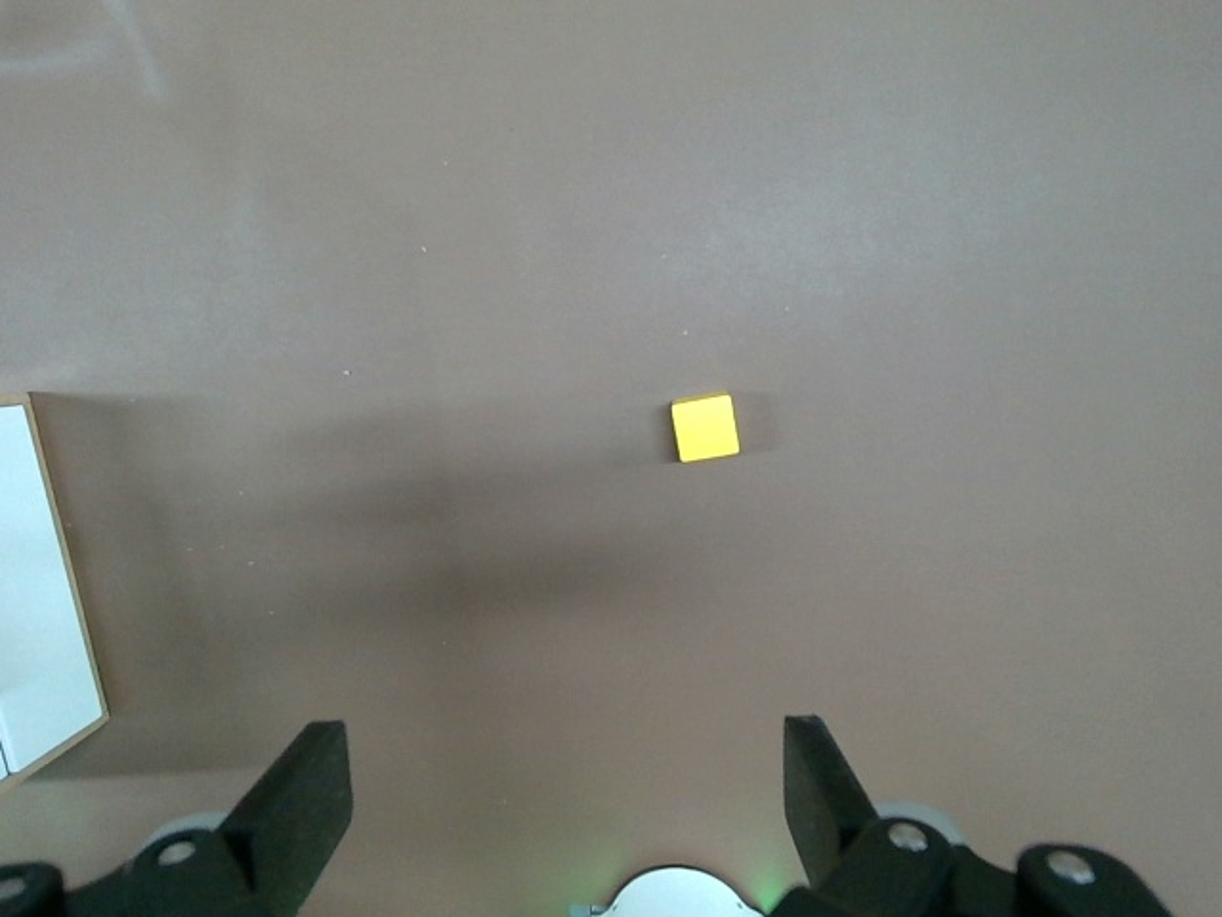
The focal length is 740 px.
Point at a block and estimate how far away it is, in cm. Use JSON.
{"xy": [707, 430], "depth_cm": 62.8}
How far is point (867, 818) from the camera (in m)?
0.114
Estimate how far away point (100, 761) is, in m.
0.787
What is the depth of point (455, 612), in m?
0.717
